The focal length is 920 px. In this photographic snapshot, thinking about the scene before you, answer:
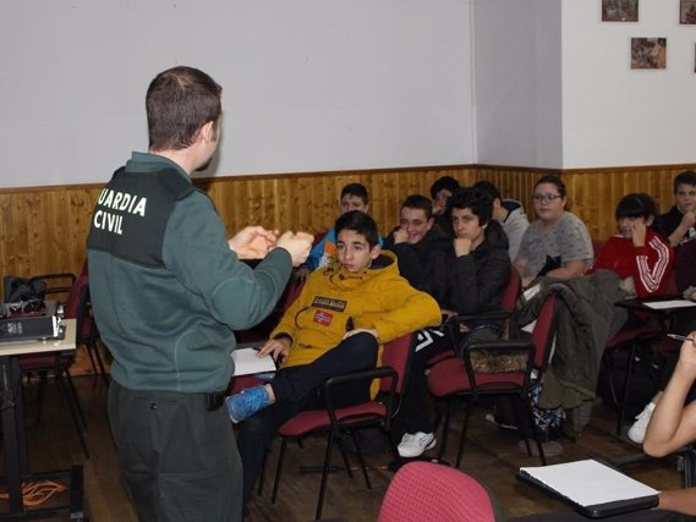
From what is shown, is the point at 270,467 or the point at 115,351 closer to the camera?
the point at 115,351

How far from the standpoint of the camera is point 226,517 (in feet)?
7.42

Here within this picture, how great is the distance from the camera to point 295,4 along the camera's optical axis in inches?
295

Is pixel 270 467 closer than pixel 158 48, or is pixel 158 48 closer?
pixel 270 467

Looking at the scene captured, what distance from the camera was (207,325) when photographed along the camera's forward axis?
2178mm

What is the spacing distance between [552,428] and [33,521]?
8.63ft

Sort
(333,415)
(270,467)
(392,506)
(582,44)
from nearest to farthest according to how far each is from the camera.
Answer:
(392,506) → (333,415) → (270,467) → (582,44)

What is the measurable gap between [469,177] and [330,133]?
134 cm

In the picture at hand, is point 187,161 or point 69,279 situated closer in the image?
point 187,161

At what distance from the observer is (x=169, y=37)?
23.4 feet

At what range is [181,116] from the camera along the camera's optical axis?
2.11 m

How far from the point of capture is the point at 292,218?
7661 mm

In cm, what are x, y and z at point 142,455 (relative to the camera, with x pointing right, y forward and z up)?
(-49, 220, -47)

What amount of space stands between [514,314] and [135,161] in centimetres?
302

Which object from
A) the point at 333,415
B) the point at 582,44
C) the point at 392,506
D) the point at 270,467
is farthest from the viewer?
the point at 582,44

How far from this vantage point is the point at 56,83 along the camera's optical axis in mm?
6925

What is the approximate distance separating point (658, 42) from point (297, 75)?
9.24 ft

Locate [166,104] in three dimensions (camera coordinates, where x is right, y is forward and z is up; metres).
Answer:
(-0.42, 2.10, 0.36)

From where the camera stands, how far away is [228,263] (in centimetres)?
207

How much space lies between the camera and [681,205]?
640cm

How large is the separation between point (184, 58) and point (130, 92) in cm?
50

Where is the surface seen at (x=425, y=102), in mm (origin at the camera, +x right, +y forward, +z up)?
(668, 7981, 1379)

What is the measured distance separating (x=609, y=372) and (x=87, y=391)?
3554 mm
